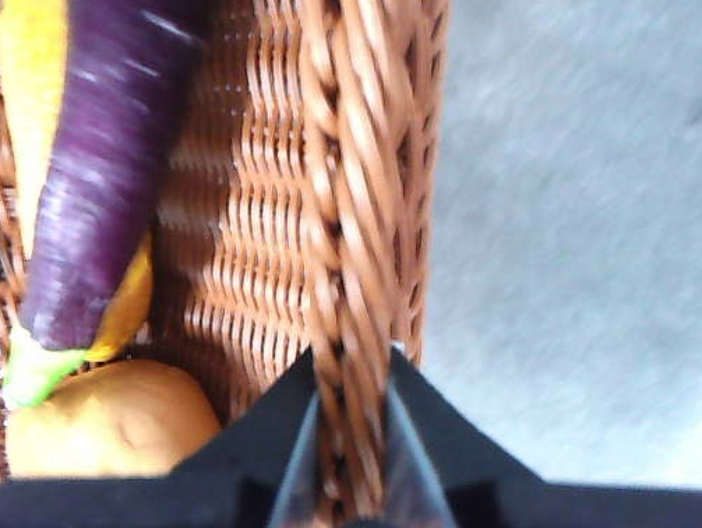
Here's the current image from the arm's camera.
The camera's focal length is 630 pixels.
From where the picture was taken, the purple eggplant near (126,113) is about 6.0 inches away.
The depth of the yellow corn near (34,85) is 7.0 inches.
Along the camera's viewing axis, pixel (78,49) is 5.8 inches out.
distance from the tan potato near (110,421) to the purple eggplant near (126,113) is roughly 3.6 inches
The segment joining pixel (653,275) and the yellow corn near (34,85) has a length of 8.8 inches.
